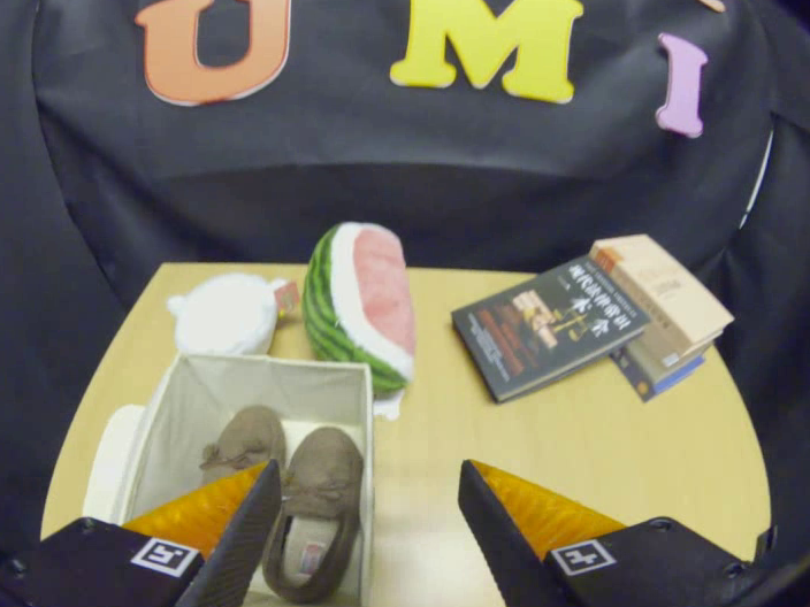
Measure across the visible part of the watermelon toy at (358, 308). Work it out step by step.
Physical span: about 13.7 cm
Opposite edges: (303, 313), (411, 304)
Apparent span = sqrt((411 - 303)^2 + (313 - 304)^2) = 108 px
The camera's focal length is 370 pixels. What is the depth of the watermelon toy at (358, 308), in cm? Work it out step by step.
Distance from the camera = focal length * physical span / apparent span = 370 * 13.7 / 108 = 46.9 cm
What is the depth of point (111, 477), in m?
0.33
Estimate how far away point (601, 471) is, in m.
0.38
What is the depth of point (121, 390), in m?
0.45
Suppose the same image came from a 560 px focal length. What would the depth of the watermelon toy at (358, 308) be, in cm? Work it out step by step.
Distance from the camera = focal length * physical span / apparent span = 560 * 13.7 / 108 = 71.0 cm
